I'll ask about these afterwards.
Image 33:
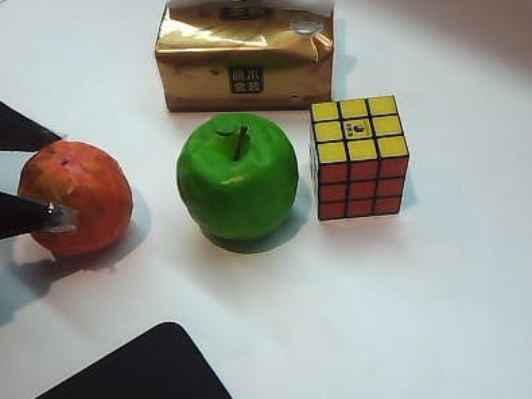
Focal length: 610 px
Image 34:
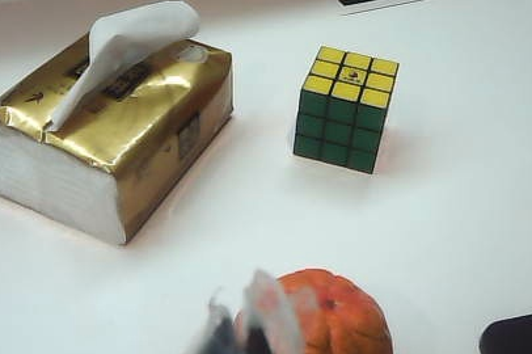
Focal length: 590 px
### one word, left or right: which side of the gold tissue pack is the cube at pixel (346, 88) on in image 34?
right

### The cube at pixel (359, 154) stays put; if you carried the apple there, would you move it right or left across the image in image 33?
right

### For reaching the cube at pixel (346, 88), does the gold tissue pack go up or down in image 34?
up

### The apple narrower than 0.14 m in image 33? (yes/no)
Yes

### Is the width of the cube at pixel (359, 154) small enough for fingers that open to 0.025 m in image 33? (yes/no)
No

